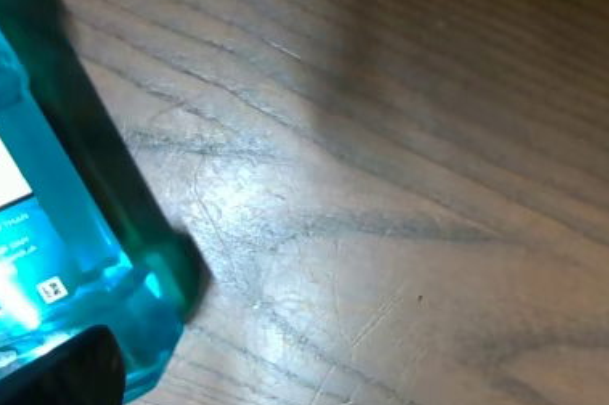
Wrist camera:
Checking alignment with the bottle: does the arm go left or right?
left
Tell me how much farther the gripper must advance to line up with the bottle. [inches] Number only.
1.8
